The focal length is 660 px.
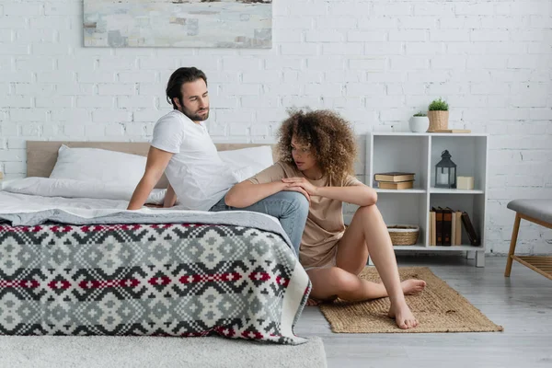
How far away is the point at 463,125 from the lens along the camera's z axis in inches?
168

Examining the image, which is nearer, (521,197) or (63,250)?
(63,250)

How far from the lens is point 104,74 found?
13.9ft

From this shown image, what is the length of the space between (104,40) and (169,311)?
251 cm

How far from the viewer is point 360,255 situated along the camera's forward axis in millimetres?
2730

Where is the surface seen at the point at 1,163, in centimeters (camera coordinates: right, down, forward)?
(-177, -13, 427)

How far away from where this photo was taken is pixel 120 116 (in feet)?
13.9

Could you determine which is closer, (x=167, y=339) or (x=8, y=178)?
(x=167, y=339)

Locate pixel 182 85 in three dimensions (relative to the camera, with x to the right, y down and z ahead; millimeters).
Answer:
(-394, -418, 2799)

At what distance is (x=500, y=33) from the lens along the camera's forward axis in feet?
13.9

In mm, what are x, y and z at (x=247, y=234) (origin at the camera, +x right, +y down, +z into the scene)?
(-96, 167, 2201)

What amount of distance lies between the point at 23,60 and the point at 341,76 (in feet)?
6.68

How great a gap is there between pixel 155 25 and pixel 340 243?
84.6 inches

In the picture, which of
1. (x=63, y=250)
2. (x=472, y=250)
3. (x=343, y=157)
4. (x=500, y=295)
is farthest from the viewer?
(x=472, y=250)

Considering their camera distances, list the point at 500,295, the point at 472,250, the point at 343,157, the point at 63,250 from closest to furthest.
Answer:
the point at 63,250
the point at 343,157
the point at 500,295
the point at 472,250

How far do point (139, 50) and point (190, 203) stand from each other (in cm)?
179

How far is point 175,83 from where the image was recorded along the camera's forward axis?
2816 mm

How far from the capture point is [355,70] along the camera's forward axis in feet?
13.9

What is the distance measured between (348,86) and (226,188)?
1732 millimetres

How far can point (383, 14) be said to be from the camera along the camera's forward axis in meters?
4.21

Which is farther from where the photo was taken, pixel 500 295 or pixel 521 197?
pixel 521 197

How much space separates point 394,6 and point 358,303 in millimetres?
2111

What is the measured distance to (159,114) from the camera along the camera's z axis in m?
4.25
